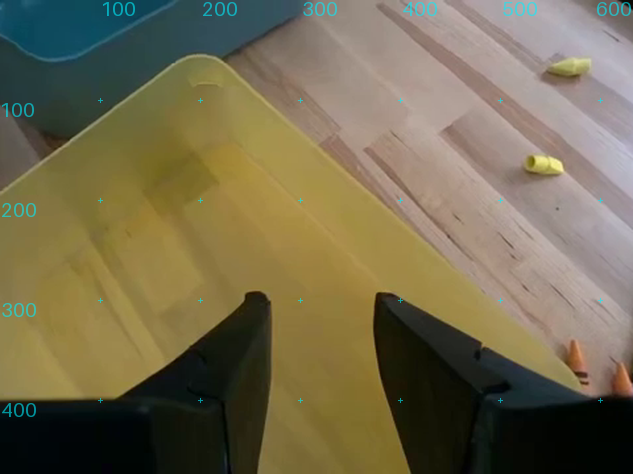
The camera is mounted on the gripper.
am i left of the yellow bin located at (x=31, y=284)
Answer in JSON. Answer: {"value": false}
